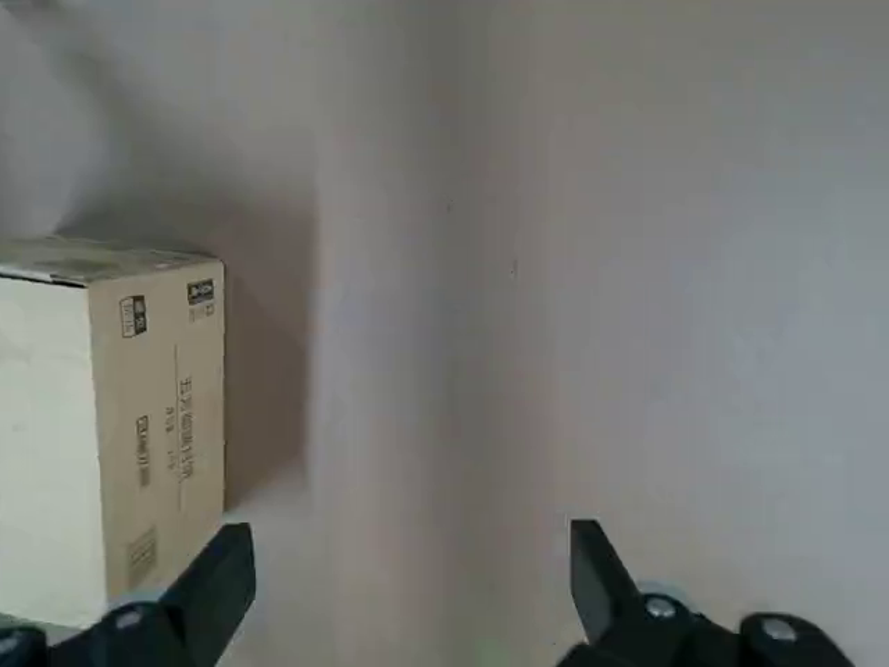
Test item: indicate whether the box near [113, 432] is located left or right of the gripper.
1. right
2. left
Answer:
2
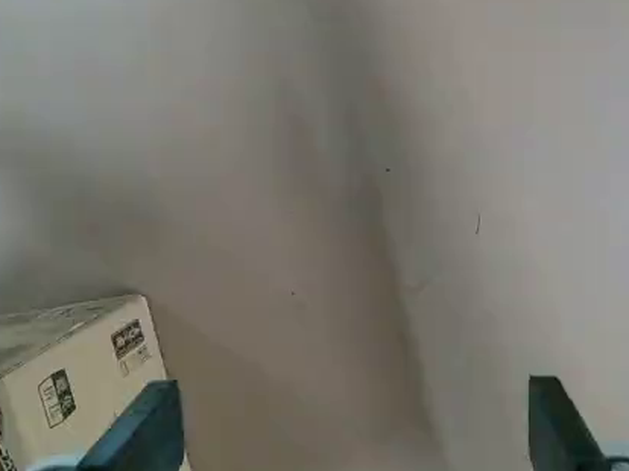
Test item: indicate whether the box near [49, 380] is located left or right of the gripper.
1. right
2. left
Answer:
2
